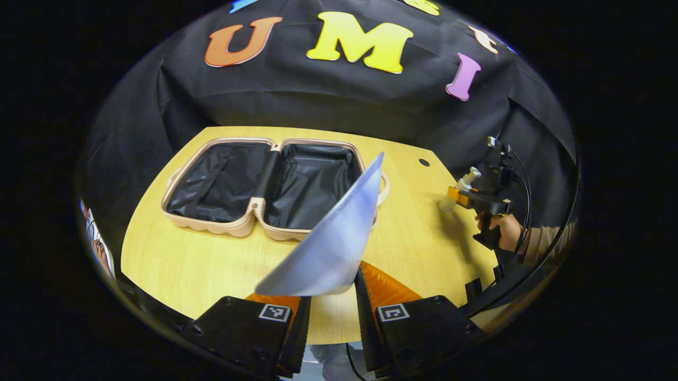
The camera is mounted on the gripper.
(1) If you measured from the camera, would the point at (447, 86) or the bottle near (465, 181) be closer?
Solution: bottle near (465, 181)
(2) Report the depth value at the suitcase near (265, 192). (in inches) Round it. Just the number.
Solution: 12
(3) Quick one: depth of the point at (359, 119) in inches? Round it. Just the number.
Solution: 24
